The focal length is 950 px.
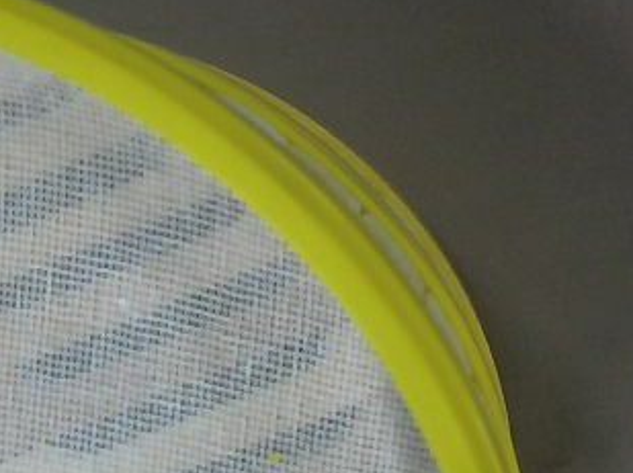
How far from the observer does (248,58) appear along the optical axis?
248 millimetres

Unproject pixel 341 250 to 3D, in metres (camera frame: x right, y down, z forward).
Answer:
(0.003, 0.002, 0.123)

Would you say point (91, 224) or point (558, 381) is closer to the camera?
point (91, 224)

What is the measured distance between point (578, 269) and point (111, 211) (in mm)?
126

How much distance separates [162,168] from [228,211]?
13 mm

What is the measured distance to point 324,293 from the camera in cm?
15.9

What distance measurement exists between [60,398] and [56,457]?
11 millimetres

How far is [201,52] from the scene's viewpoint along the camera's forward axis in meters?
0.25

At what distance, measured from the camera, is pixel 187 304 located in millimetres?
163

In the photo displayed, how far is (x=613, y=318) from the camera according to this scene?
0.783 feet

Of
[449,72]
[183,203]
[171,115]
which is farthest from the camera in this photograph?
[449,72]

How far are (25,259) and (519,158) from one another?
0.12 metres

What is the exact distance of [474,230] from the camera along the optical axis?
24.2cm

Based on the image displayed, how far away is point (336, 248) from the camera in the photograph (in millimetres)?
122

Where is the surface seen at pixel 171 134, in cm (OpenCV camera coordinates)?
(-1.8, -1.3, 12.3)

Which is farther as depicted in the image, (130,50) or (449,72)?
(449,72)

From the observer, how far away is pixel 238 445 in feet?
0.54

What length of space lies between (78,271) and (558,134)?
127 mm

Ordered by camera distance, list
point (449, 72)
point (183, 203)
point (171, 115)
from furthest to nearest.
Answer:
point (449, 72)
point (183, 203)
point (171, 115)

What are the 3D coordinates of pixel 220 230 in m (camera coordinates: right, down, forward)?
(-0.016, -0.001, 0.161)

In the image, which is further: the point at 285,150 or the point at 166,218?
the point at 166,218

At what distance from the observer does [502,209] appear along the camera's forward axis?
0.790ft

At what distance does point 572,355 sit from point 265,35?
4.44 inches
